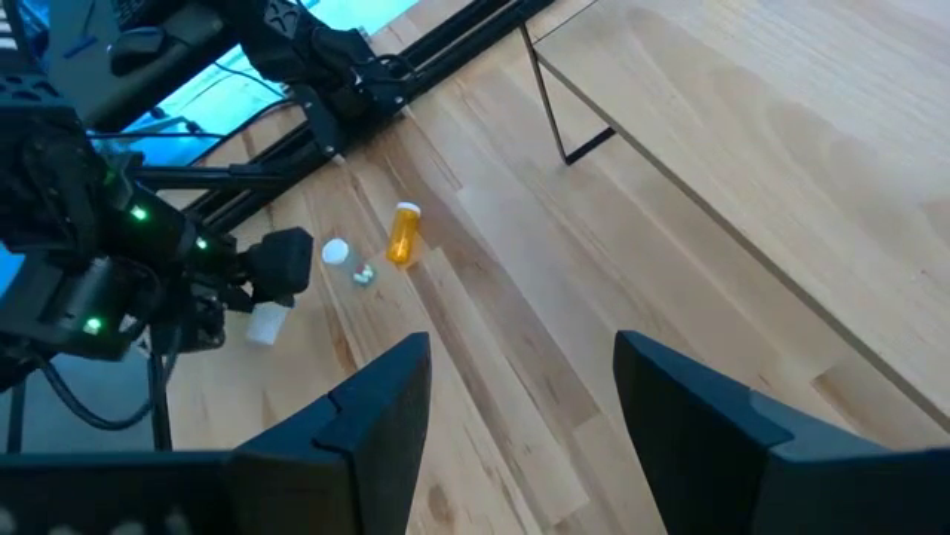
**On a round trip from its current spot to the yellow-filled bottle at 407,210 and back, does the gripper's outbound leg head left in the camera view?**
yes

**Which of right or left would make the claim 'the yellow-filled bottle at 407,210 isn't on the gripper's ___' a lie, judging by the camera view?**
left

